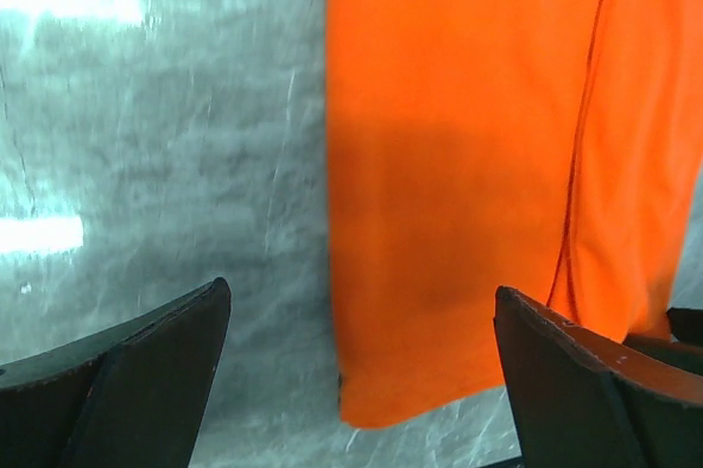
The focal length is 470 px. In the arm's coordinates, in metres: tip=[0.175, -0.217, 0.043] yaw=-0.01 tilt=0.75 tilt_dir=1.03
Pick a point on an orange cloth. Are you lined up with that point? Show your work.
Orange cloth: pixel (524, 100)
Where the gripper would land, going straight down: (326, 265)
Offset right in the picture ≈ 0.082 m
Offset up in the picture ≈ 0.062 m
Picture right, in the arm's axes = (cos(yaw), sin(yaw)) = (cos(-0.01), sin(-0.01)) = (1.000, -0.010)
Picture up, in the arm's axes = (-sin(yaw), cos(yaw)) = (0.010, 1.000)
Move = offset right × picture right + offset up × picture up = 0.082 × (1.000, -0.010) + 0.062 × (0.010, 1.000) = (0.083, 0.061) m
Target = tip + move = (0.175, -0.217) + (0.083, 0.061) = (0.258, -0.156) m
Distance to move = √(0.083² + 0.061²) = 0.103 m
Lined up (within 0.02 m)? 0.103 ≥ 0.02, so no
